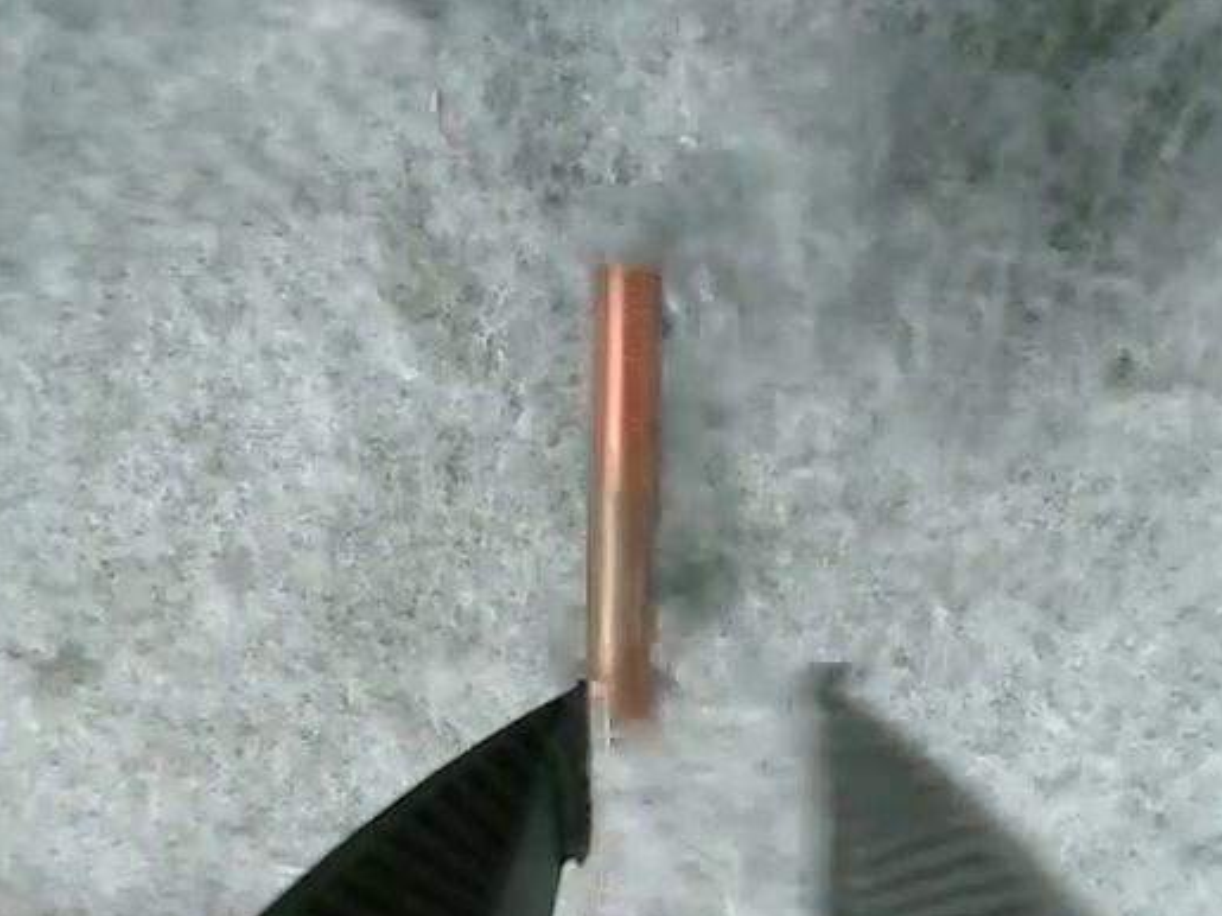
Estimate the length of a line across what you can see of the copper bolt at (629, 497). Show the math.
Real span ≈ 1.1 cm
Endpoints: (589, 496), (658, 498)
Span in pixels = √((658 - 589)² + (498 - 496)²) = 69 px
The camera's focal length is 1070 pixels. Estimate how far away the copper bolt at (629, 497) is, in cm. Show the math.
Distance from the camera = focal length × real span / span in pixels = 1070 × 1.1 / 69 = 17.1 cm
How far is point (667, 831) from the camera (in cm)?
20.5
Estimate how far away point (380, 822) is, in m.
0.107
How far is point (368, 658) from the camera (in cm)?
18.2
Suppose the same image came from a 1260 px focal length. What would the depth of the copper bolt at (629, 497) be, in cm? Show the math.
Distance from the camera = focal length × real span / span in pixels = 1260 × 1.1 / 69 = 20.1 cm
